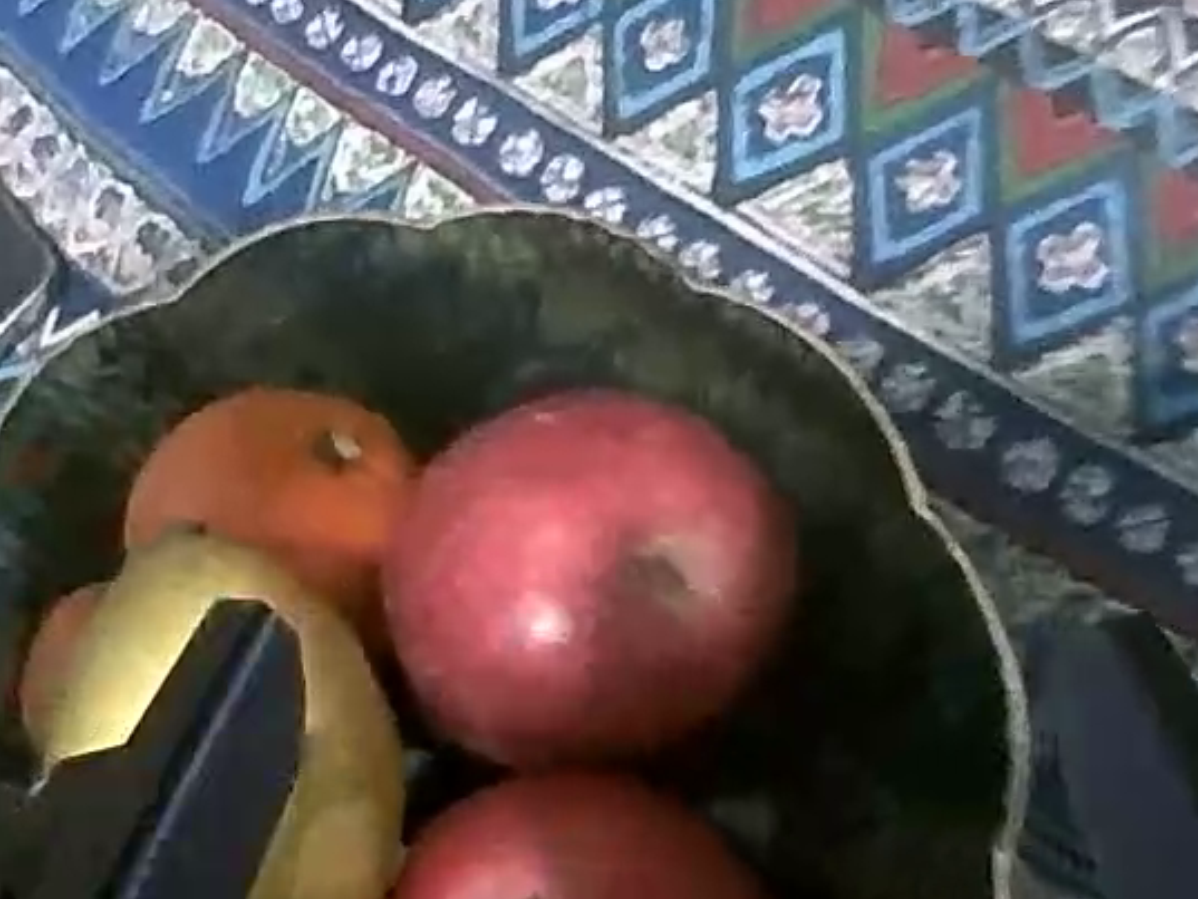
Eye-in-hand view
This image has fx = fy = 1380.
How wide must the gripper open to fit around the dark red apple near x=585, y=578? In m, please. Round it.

0.07 m, roughly.

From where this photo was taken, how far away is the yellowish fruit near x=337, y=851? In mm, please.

195 mm or so.

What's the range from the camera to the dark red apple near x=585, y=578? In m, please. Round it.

Depth: 0.22 m.

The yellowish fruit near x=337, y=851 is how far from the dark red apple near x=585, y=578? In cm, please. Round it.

Somewhere around 6 cm.

